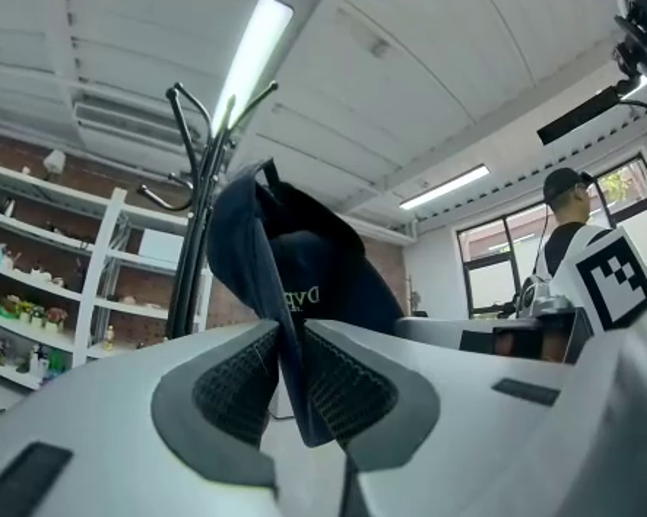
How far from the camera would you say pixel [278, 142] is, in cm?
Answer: 217.6 cm
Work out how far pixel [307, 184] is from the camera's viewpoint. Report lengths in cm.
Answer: 310.0 cm
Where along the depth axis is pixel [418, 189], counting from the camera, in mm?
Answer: 3180 mm
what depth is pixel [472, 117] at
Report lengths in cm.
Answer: 175.9 cm
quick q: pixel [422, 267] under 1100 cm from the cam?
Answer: yes
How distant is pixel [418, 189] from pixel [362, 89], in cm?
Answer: 201.4 cm
